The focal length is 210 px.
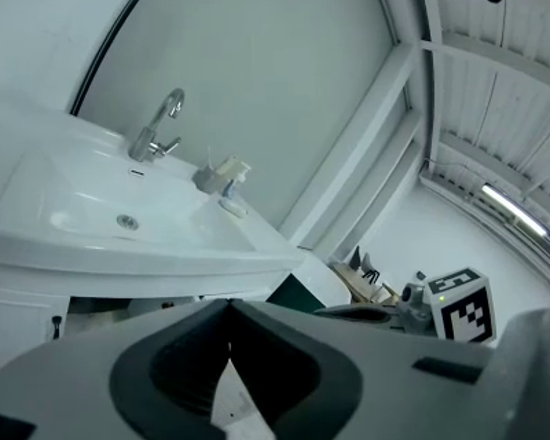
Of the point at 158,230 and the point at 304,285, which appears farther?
the point at 304,285

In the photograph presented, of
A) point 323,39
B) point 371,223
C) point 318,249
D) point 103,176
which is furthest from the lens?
point 371,223

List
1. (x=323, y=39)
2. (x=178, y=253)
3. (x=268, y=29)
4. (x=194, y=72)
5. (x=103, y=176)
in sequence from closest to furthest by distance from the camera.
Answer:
(x=178, y=253) → (x=103, y=176) → (x=194, y=72) → (x=268, y=29) → (x=323, y=39)

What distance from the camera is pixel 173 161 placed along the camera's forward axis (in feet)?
2.28

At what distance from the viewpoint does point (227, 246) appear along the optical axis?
642mm

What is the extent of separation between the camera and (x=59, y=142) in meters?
0.32

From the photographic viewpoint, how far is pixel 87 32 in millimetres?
266

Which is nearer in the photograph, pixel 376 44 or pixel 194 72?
pixel 194 72

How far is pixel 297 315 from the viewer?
96mm

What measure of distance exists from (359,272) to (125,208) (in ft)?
11.26

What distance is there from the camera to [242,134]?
1.00 metres

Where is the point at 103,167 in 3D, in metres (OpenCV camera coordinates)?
(-0.463, -0.140, 0.431)

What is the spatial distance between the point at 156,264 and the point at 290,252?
0.51 metres

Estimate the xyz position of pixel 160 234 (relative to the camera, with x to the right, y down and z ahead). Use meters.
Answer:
(-0.345, 0.050, 0.568)

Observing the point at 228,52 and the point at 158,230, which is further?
the point at 228,52

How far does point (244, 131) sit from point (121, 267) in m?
0.92

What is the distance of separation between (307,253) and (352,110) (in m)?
1.51

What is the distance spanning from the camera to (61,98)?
31.6cm

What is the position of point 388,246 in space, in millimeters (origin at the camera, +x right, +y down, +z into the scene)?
(2228, 544, 4009)

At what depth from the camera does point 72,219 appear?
13.46 inches

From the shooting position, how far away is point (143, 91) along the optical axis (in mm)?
571

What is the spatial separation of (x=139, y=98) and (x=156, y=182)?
1.147ft

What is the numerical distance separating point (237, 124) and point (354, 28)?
1.10 meters
